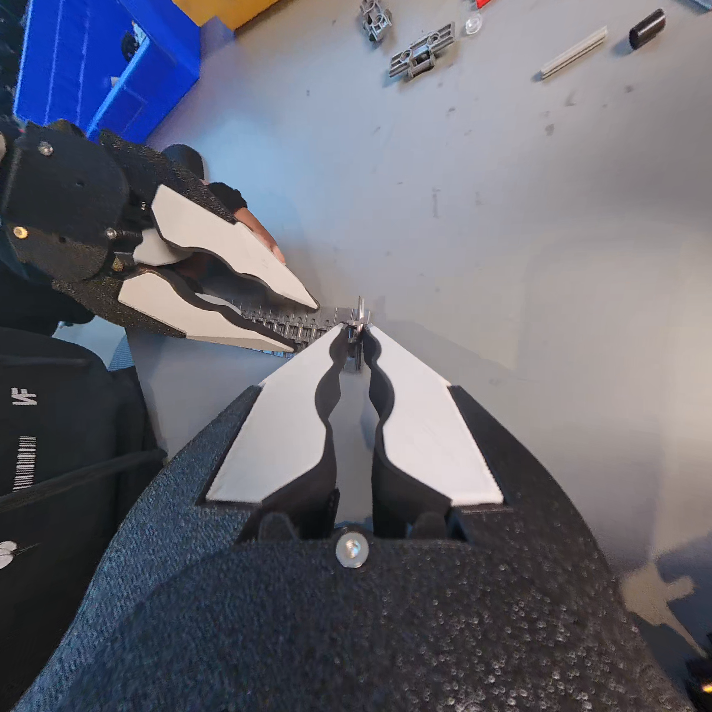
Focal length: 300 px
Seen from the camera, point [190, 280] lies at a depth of 20.0 cm.
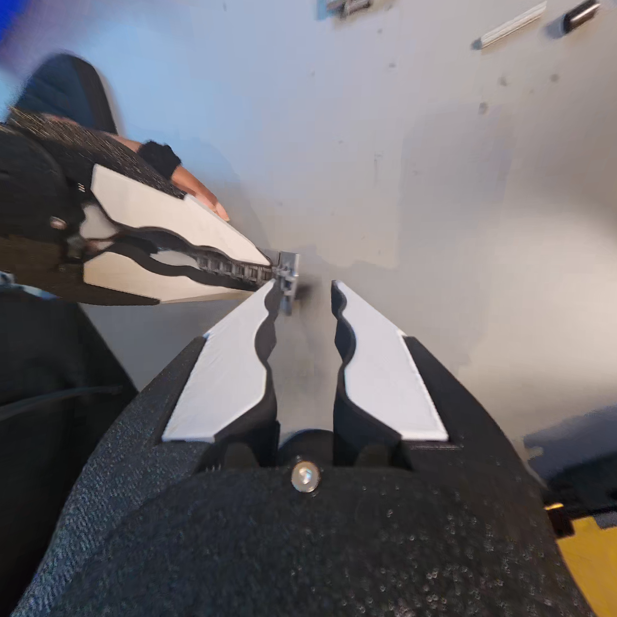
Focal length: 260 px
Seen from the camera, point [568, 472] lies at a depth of 12.5 cm.
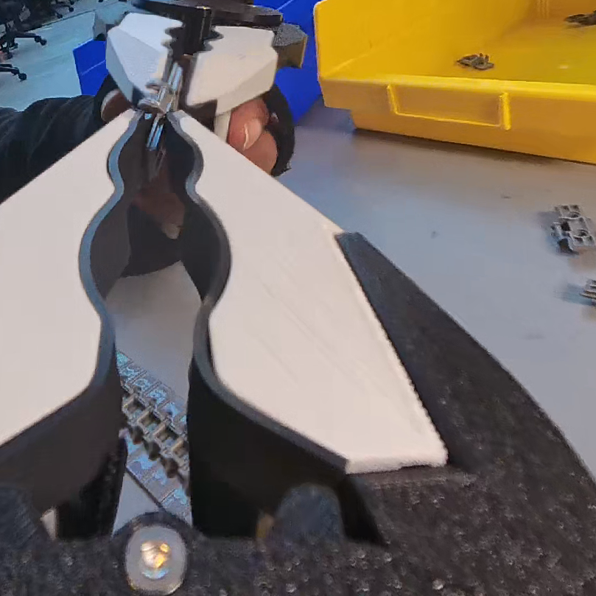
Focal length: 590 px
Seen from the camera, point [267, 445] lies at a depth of 7.4 cm.
